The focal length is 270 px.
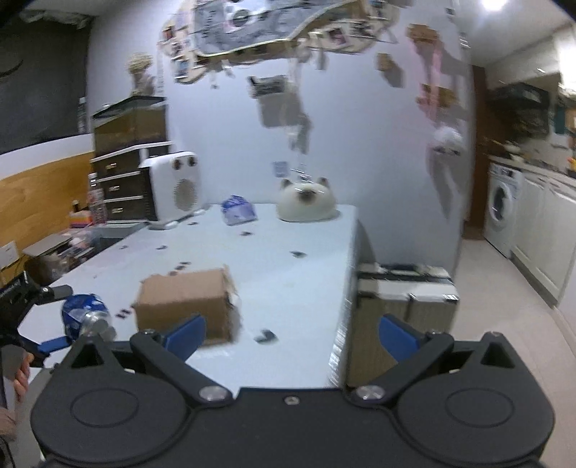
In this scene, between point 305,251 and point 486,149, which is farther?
point 486,149

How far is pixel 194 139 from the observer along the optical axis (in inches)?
37.63

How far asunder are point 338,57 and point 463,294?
1.62 metres

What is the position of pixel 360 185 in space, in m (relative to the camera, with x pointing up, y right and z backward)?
(0.218, 0.226, -0.874)

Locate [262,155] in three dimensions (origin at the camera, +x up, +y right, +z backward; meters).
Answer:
(0.341, -0.114, -0.919)

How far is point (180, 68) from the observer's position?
837 mm

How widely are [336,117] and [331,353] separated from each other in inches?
29.92

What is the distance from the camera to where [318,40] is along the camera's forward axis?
0.70 metres

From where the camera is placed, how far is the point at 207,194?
1.03 meters

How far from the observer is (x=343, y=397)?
55mm

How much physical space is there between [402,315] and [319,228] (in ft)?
1.24

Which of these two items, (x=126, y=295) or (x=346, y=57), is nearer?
(x=126, y=295)

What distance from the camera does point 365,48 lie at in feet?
2.21

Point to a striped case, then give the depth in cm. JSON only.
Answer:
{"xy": [406, 295], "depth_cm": 75.1}

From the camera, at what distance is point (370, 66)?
699 mm

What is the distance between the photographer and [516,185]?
5.556ft

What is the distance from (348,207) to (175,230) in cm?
56.5

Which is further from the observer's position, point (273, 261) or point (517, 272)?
point (517, 272)
